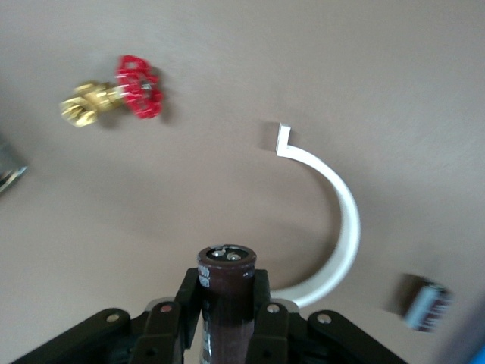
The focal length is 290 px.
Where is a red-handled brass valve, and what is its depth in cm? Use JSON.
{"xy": [137, 90], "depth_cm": 22.6}
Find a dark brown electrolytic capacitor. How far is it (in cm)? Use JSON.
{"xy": [226, 265], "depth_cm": 13.5}
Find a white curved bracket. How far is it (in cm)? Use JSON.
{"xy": [307, 292], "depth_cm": 29.0}
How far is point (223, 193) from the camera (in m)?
0.29
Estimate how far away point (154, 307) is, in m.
0.12
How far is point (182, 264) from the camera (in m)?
0.31
